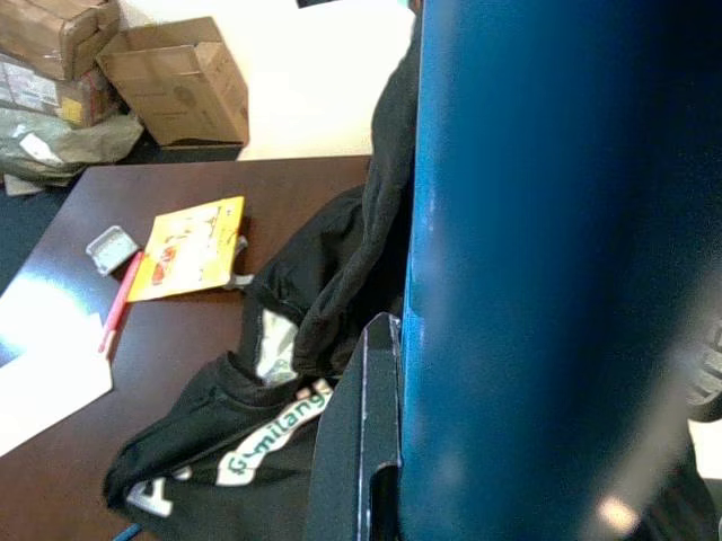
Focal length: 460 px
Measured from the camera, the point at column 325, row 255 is 17.4 inches away.
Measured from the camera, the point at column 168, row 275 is 20.0 inches away.
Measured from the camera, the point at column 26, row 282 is 22.9 inches away.
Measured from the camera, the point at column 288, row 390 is 14.0 inches away.
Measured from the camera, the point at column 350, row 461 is 2.6 inches away.
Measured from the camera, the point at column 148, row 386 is 17.6 inches away.
